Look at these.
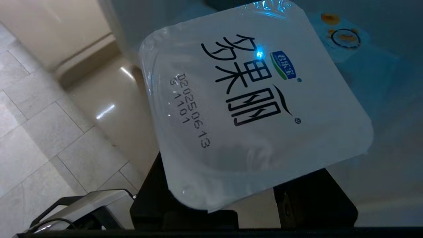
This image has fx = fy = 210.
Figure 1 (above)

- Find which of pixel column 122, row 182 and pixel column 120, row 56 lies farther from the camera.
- Pixel column 122, row 182
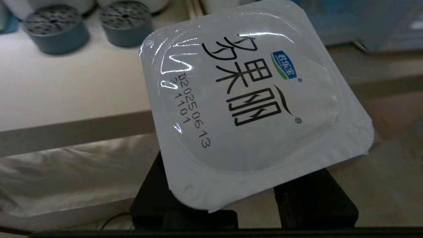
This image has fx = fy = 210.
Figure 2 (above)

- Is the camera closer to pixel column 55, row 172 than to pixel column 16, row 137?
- No
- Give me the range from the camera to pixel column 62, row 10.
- Around 0.507 m
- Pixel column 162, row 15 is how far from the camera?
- Around 0.598 m
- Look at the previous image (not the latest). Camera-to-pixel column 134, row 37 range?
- Around 0.291 m
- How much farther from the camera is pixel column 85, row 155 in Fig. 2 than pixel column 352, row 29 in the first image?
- 0.479 m
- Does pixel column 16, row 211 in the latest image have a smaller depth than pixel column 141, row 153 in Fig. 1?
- No
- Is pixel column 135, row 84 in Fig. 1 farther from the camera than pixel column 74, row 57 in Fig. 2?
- No
